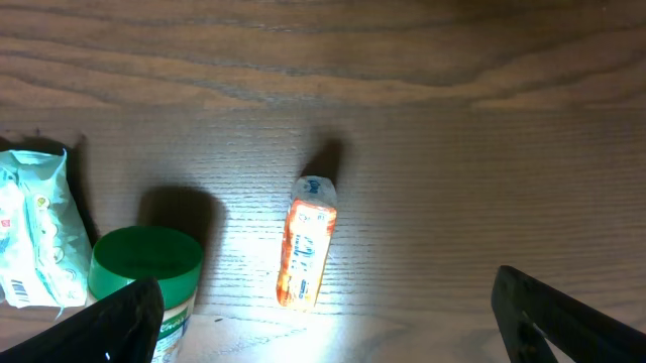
(1) If the green lid were pushed to the left in the image, would it end up nearer the photo's centre?
Solution: no
(2) Pushing it away from the image centre, which direction does the green lid go: right or left?
Solution: left
